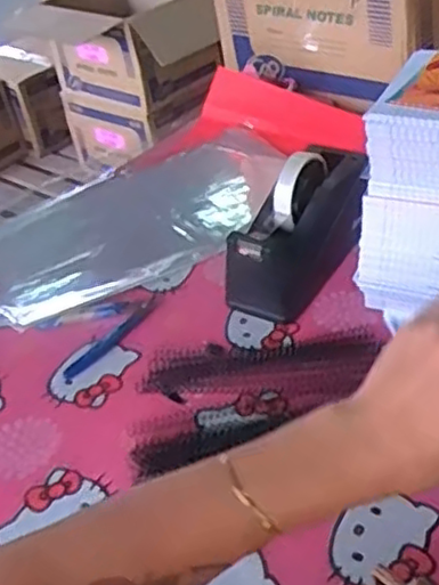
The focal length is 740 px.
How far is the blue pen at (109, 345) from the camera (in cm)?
72.2
